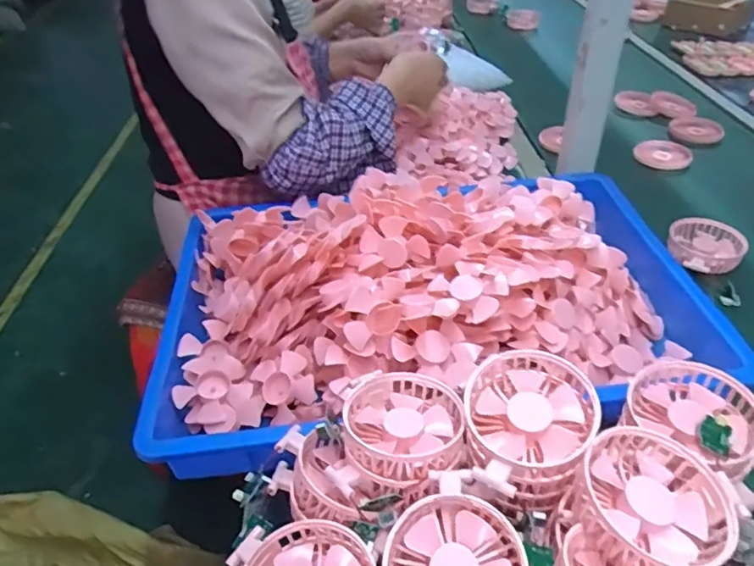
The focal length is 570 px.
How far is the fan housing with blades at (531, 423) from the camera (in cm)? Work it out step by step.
Edges: (465, 414), (601, 414)
True size ≈ 9.8 cm
Apparent size = 601 - 465 = 136 px
Depth = focal length * true size / apparent size = 570 * 9.8 / 136 = 41.1 cm
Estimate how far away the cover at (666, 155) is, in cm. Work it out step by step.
Edges: (632, 154), (693, 157)
True size ≈ 10.5 cm
Apparent size = sqrt((693 - 632)^2 + (157 - 154)^2) = 61 px
Depth = focal length * true size / apparent size = 570 * 10.5 / 61 = 98.1 cm
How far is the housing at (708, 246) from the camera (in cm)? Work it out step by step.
Edges: (668, 229), (746, 254)
True size ≈ 10.8 cm
Apparent size = sqrt((746 - 668)^2 + (254 - 229)^2) = 82 px
Depth = focal length * true size / apparent size = 570 * 10.8 / 82 = 75.1 cm
